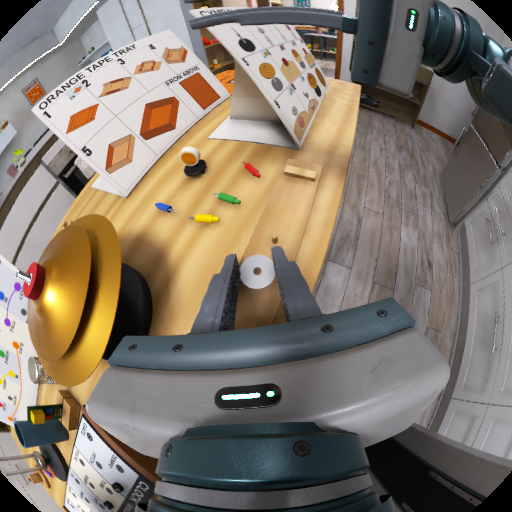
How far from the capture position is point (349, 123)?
346 mm

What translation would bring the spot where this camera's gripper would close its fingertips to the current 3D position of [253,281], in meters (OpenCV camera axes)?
(-0.002, 0.021, -0.002)

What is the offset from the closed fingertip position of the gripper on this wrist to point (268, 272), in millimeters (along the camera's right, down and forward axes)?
(13, 12, 0)

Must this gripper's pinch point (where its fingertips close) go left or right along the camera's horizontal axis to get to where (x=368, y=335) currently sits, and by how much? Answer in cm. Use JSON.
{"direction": "right", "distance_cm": 4.0}

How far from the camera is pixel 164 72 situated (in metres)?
0.30

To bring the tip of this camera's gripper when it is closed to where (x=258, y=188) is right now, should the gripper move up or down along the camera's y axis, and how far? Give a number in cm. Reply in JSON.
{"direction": "up", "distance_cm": 10.4}

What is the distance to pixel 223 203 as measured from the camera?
281mm

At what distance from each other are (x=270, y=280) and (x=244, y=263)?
0.03 meters

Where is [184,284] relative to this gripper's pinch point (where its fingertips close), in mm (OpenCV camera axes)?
(-88, 30, 29)

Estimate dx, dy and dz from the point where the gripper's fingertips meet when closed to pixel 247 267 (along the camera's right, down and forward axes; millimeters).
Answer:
(-9, 7, 5)

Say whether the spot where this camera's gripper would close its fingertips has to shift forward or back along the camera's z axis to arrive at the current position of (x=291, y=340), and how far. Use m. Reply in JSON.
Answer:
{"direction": "back", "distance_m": 0.142}

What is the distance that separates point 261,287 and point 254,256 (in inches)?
1.40

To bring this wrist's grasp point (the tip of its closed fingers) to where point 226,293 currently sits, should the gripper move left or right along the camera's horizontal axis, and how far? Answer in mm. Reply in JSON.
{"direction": "left", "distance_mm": 19}

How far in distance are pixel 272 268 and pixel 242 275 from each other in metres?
0.03

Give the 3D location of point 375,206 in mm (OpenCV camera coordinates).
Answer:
(824, -341, 1193)

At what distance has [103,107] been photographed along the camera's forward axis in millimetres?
236

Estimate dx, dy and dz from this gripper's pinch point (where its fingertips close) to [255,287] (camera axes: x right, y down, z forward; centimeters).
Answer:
(0.0, 2.7, -0.5)

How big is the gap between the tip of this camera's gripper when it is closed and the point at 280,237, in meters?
0.05

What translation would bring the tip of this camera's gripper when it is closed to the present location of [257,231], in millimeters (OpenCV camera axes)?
(2, -35, 40)

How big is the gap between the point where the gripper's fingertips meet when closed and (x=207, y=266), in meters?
0.07
